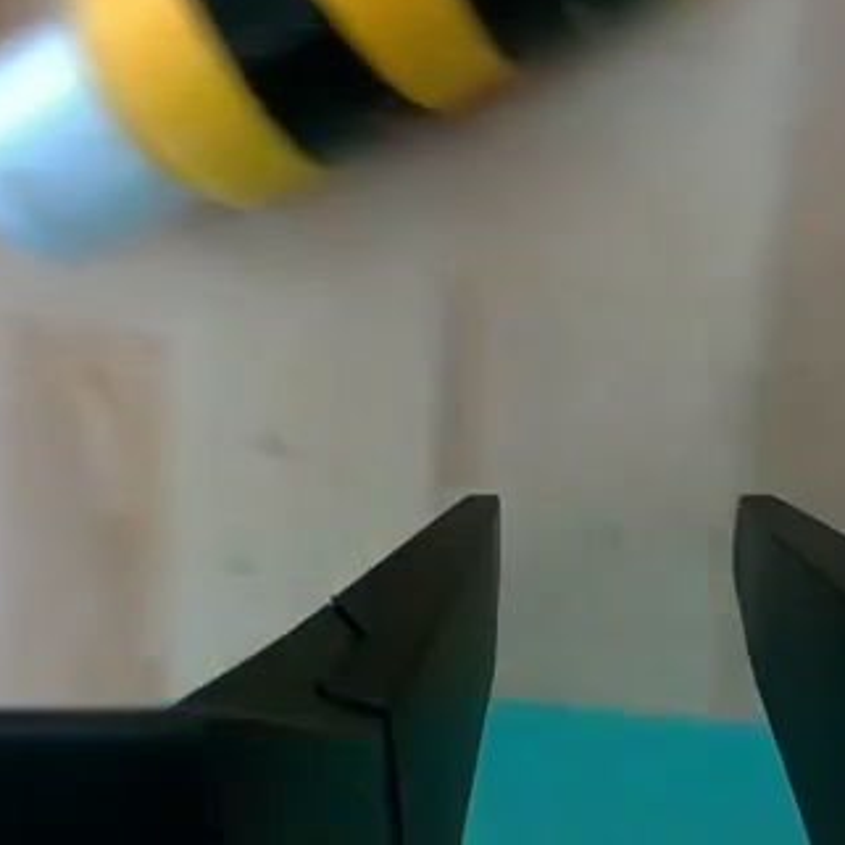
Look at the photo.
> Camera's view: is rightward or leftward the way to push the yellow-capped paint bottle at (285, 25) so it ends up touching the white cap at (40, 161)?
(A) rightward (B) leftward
B
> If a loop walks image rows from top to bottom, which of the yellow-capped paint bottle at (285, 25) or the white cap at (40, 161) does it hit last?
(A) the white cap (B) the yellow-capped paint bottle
A
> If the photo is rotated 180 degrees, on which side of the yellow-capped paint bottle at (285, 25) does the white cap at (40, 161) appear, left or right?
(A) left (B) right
B
